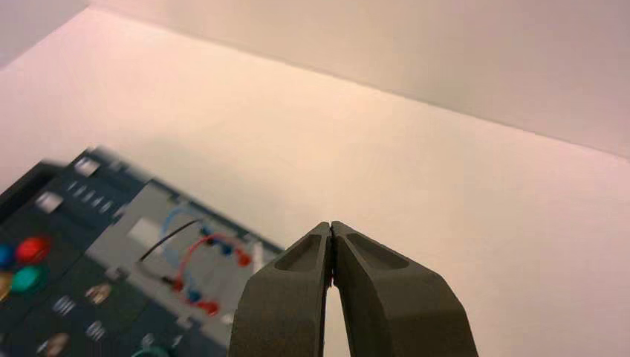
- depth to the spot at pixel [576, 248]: 432 mm
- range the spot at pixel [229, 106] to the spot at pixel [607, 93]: 582 mm
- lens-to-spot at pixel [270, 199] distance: 474 mm
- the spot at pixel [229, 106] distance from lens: 571 mm
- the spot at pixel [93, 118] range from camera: 557 mm
